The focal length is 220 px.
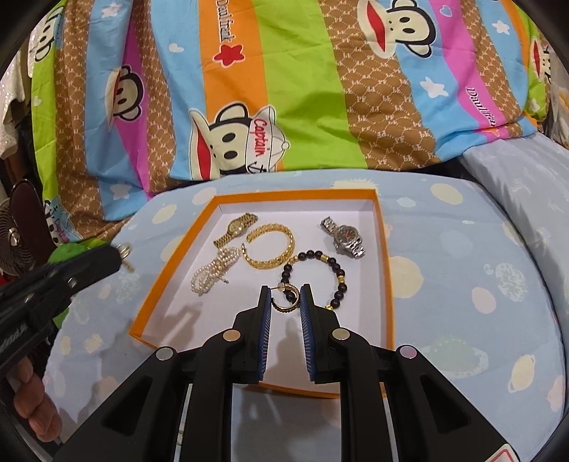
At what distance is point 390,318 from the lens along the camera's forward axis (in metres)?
0.13

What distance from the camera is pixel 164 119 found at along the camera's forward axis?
17.53 inches

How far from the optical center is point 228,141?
39.4 cm

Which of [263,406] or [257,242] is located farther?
[257,242]

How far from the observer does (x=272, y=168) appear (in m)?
0.39

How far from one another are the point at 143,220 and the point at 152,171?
0.638ft

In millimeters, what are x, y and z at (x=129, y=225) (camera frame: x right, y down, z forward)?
(-306, -27, 356)

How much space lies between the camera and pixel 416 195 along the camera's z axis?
254 mm

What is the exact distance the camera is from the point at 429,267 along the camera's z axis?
0.580 ft

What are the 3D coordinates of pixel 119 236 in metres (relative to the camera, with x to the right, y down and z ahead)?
(-0.321, -0.006, 0.339)

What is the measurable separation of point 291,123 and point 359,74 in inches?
6.96

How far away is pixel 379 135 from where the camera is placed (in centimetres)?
32.9

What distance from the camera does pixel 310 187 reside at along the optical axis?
0.31m

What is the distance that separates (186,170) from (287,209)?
30.3 cm

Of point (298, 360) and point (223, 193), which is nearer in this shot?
point (298, 360)

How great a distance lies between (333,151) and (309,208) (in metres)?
0.18

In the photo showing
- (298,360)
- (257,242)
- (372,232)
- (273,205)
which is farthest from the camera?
(273,205)

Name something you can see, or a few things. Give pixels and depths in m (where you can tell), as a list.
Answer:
- hoop earring (284,302)
- striped quilt (306,89): 0.347 m
